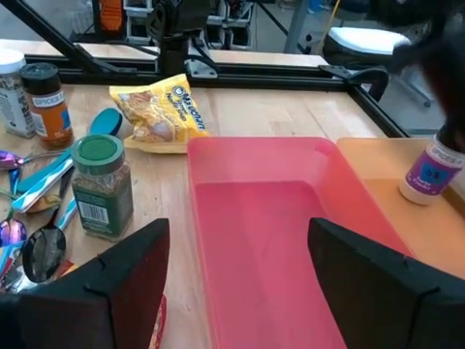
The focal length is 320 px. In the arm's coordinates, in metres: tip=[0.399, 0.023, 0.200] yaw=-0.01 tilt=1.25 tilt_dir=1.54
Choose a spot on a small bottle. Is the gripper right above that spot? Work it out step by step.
Small bottle: at (428, 174)
Where the gripper would land: below the image
Offset right in the image ≈ 0.277 m
Offset up in the image ≈ 0.234 m
Image right, in the arm's axes = (cos(yaw), sin(yaw)) = (cos(-0.01), sin(-0.01)) = (1.000, -0.010)
Image up, in the arm's axes = (-sin(yaw), cos(yaw)) = (0.010, 1.000)
Move = offset right × image right + offset up × image up = 0.277 × (1.000, -0.010) + 0.234 × (0.010, 1.000) = (0.279, 0.231) m
New position = tip + move = (0.399, 0.023) + (0.279, 0.231) = (0.678, 0.254) m
Length of the move = √(0.279² + 0.231²) = 0.362 m
Lined up (within 0.02 m)? 0.362 ≥ 0.02, so no
